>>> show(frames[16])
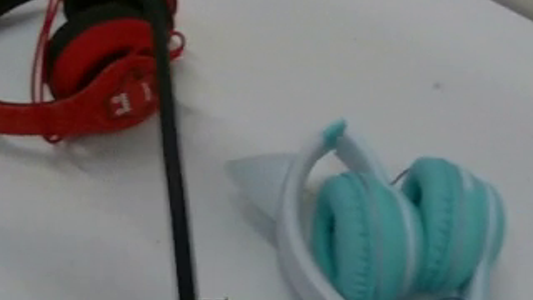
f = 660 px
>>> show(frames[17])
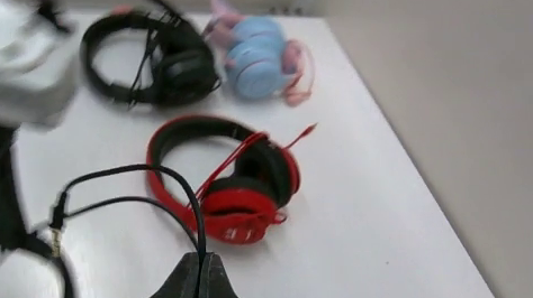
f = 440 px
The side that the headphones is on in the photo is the left.
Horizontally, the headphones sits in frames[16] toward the left.
